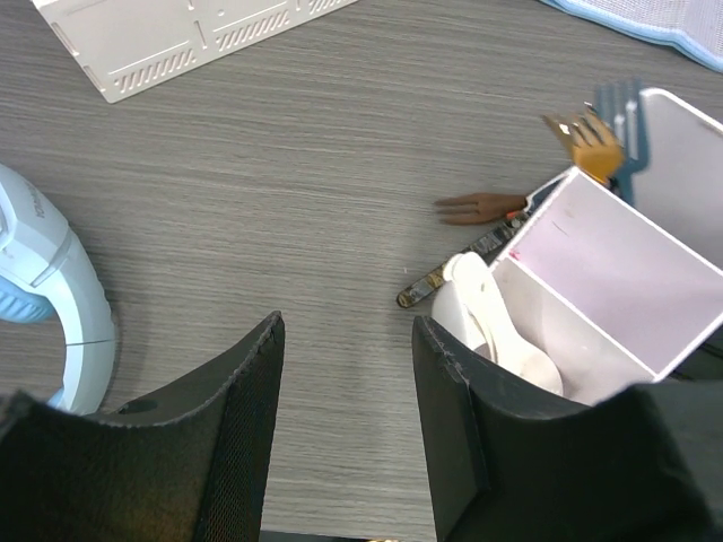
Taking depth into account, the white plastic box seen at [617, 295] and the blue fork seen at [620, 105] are ninety-nine millimetres apart.
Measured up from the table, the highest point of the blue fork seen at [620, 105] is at one hundred twenty-five millimetres.
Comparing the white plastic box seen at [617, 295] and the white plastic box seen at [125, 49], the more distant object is the white plastic box seen at [125, 49].
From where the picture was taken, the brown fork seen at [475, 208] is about three hundred thirty millimetres away.
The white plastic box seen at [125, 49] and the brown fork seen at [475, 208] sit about two hundred sixty-six millimetres from each other.
